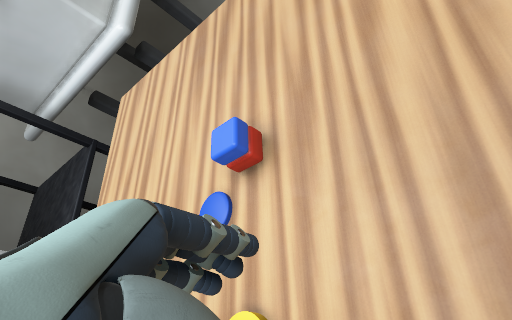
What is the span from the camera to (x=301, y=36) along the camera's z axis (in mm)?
521

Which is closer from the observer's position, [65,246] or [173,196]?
[65,246]

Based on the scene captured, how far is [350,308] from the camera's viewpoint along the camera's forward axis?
0.317 m

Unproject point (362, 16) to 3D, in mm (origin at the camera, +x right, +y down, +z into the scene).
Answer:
(135, -182, 448)

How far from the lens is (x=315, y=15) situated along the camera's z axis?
1.695ft

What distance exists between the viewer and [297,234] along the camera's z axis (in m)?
0.389

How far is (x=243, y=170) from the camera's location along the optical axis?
491mm

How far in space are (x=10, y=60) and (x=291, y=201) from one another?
1.465 meters

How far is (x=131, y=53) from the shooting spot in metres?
2.092

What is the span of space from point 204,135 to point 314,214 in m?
0.288

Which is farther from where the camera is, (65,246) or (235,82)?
(235,82)

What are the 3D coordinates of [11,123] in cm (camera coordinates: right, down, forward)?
(-156.9, -23.4, 226.9)

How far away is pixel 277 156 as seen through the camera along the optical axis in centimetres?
45.9

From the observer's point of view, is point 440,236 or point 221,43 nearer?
point 440,236

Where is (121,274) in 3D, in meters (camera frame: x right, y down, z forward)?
(-0.031, 0.027, 0.082)

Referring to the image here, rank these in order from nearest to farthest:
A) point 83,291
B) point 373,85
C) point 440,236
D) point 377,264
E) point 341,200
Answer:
point 83,291 < point 440,236 < point 377,264 < point 341,200 < point 373,85

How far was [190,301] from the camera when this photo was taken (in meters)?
0.081

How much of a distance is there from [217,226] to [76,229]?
2.75 inches

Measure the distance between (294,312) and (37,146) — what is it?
8.150ft

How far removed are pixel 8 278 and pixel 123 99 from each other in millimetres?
991

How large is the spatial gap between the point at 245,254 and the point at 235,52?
527 mm

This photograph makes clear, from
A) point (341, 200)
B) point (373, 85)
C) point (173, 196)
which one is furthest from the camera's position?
point (173, 196)

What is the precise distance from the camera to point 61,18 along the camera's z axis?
4.063ft
